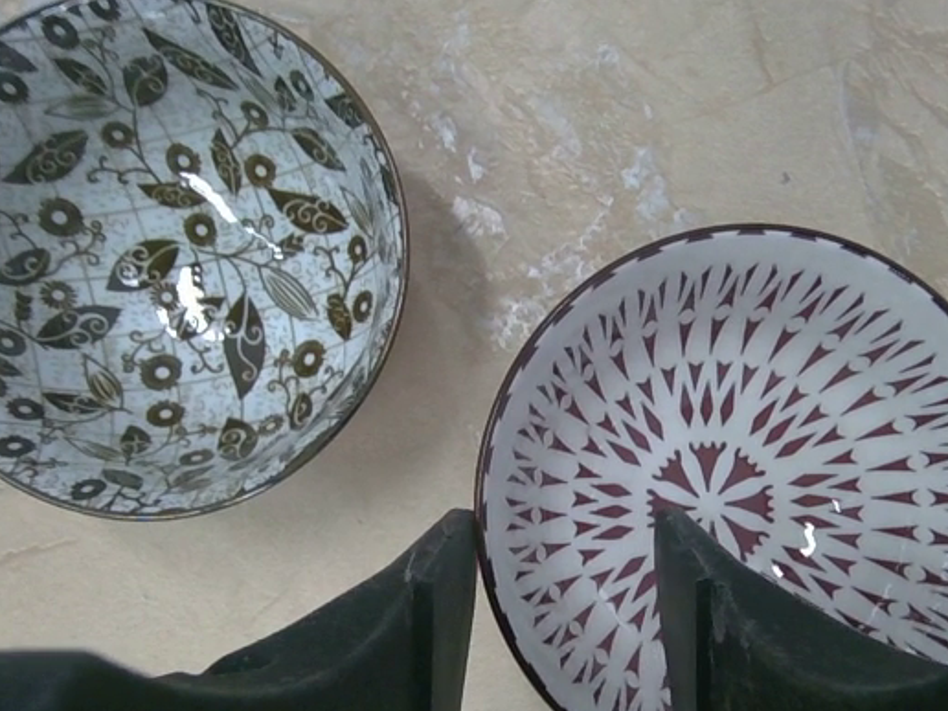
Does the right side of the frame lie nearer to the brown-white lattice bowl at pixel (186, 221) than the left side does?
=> No.
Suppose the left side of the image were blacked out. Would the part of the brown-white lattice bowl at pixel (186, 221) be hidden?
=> Yes.
